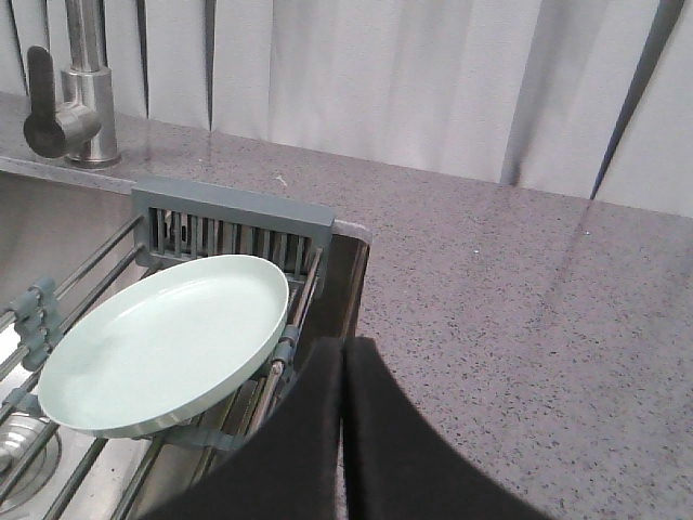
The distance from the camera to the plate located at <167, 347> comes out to 16 inches.
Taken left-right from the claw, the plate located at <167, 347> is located 5 inches to the left.
